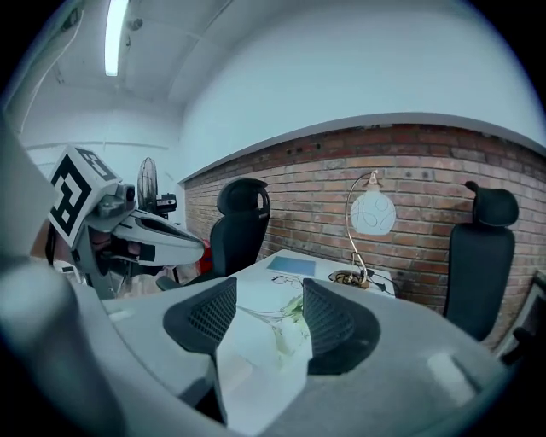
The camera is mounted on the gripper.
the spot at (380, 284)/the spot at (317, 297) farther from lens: The spot at (380, 284)
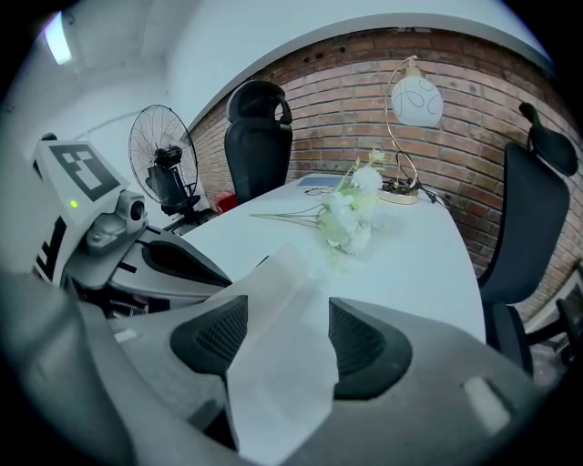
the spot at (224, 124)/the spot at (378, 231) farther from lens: The spot at (224, 124)
